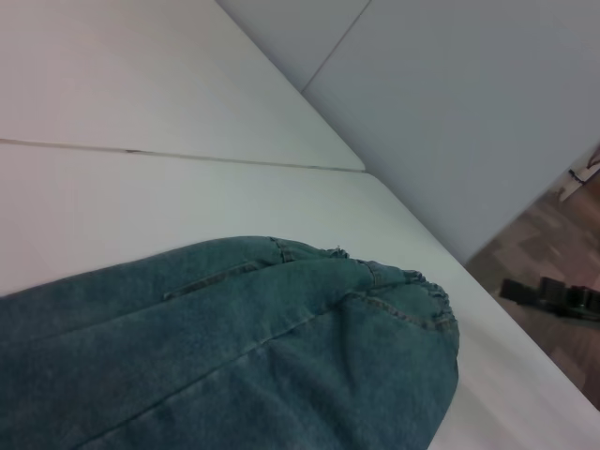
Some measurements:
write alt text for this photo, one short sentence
A piece of denim clothing lies on a white table above a brown floor.
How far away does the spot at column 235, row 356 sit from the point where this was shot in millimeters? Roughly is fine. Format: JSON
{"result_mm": 352}
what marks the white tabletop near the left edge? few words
a thin dark seam line
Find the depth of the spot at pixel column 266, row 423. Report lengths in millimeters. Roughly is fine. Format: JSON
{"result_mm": 331}
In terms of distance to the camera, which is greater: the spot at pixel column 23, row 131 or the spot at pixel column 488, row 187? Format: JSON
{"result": "spot at pixel column 488, row 187"}
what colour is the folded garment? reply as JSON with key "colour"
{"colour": "teal"}
